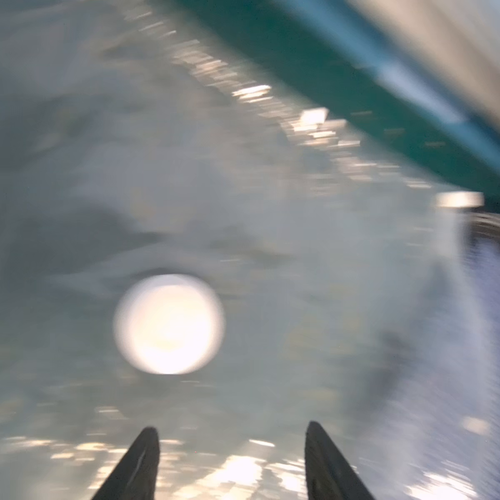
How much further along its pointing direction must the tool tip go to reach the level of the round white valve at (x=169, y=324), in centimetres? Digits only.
6.1
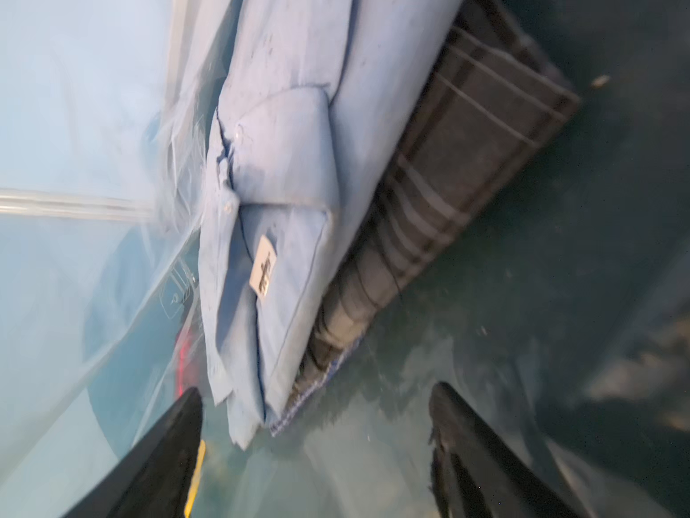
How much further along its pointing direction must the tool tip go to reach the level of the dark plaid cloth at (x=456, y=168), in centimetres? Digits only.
2.5
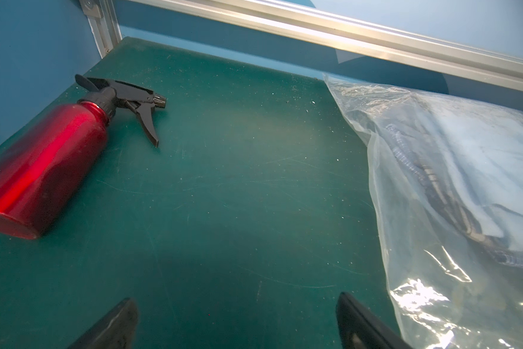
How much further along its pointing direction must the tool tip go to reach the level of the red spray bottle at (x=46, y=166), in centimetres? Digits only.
7.4
